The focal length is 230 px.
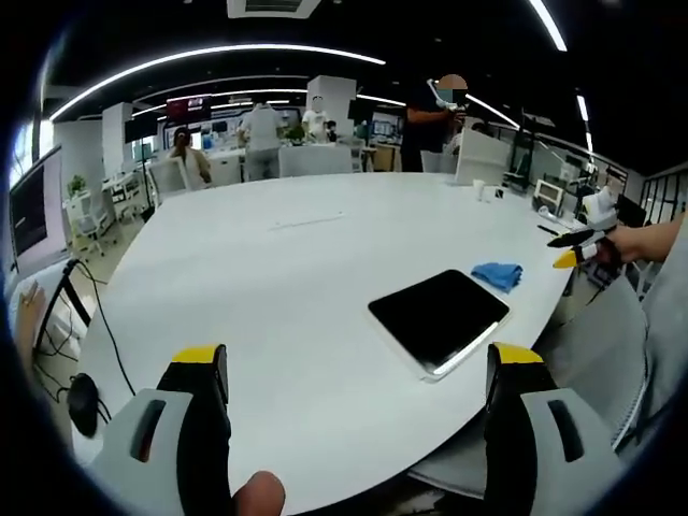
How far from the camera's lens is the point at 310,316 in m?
0.35

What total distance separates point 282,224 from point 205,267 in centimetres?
27.3

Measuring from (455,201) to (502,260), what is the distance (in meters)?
0.56

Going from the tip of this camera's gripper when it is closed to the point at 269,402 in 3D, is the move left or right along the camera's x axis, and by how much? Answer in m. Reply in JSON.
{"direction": "left", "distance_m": 0.098}

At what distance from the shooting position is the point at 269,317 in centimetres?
33.6

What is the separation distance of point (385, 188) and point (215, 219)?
2.585ft

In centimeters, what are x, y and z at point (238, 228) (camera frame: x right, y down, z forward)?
(-35.0, -7.7, 62.3)

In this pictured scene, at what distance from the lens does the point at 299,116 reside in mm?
4704

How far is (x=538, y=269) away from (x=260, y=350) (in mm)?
708

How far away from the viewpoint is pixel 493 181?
5.004ft

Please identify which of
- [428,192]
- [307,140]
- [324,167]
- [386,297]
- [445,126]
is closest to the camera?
[386,297]

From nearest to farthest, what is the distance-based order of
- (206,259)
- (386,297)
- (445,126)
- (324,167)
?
(386,297)
(206,259)
(324,167)
(445,126)

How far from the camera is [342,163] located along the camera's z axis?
138.0 cm

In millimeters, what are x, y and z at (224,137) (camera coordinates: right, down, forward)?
(-2587, -2325, 3556)

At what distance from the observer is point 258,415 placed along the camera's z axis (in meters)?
0.20

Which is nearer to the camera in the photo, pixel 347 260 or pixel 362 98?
pixel 347 260

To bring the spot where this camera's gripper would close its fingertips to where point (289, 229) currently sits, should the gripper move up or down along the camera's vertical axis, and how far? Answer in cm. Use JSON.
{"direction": "up", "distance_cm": 11.9}

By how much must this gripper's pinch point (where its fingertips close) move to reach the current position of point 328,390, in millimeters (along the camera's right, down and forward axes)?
(-29, 115, 115)

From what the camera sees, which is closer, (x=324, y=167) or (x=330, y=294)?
(x=330, y=294)

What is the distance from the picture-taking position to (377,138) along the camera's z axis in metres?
4.79

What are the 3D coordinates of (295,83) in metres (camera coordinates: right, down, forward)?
(-1.395, -4.029, 4.139)

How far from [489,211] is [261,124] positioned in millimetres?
2479

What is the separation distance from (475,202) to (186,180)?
82.79 inches

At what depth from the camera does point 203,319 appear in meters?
0.31

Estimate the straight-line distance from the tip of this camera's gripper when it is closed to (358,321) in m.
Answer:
0.23

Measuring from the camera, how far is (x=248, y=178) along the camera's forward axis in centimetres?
228.4

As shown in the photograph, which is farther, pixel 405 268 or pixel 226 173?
pixel 226 173
